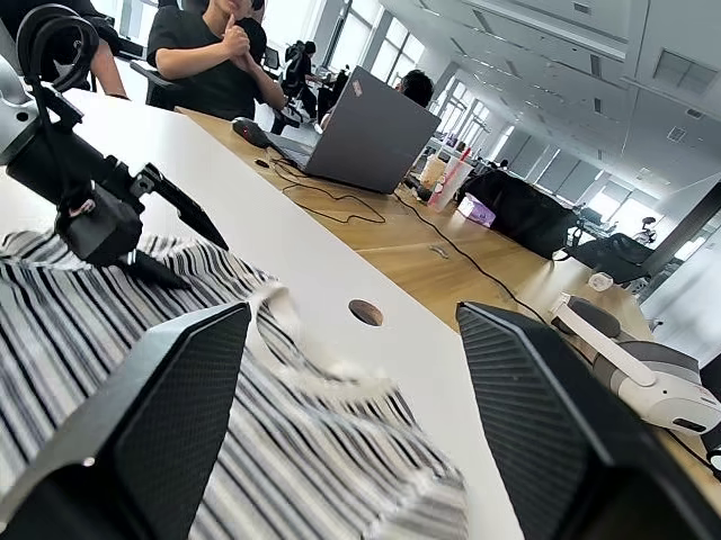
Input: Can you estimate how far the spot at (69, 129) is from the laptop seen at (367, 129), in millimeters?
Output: Around 627 mm.
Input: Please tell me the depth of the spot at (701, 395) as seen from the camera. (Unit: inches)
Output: Around 18.7 in.
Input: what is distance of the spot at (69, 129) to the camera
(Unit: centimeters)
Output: Around 24.4 cm.
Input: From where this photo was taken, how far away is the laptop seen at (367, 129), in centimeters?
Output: Around 77.3 cm.
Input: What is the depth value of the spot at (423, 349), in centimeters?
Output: Around 40.7 cm.
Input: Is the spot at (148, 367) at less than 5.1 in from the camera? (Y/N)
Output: Y.
